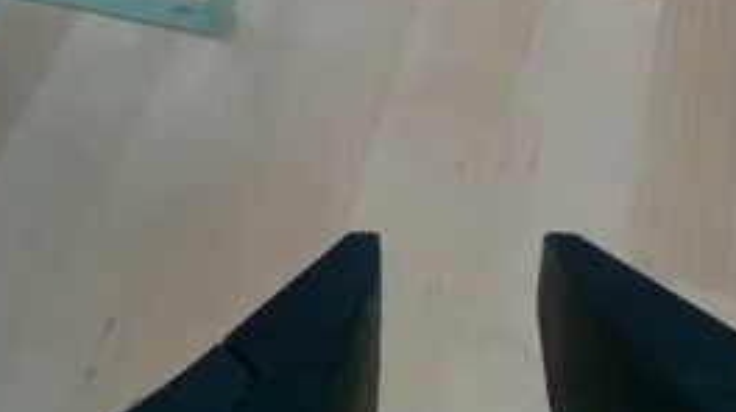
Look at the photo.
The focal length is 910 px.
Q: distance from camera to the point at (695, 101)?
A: roughly 34 cm
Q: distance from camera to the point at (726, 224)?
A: roughly 31 cm
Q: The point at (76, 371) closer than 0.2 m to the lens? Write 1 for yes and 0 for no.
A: 0
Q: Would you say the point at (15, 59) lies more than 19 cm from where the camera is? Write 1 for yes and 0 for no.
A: 1
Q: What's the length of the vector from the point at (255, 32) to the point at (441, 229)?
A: roughly 12 cm
